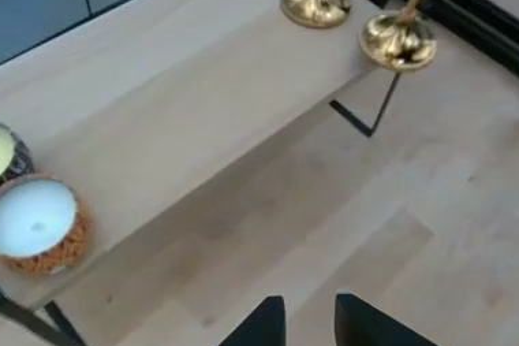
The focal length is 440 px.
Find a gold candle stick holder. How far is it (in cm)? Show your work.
Pixel: (396, 38)
Endpoints: (389, 12), (430, 60)
Size in the image = √((430 - 389)² + (60 - 12)²) = 63 px
Physical size ≈ 5.6 cm
Depth = focal length · physical size / size in the image = 440 · 5.6 / 63 = 39.1 cm
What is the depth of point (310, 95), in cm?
37.1
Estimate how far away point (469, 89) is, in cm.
58.7
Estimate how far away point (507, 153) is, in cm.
54.5
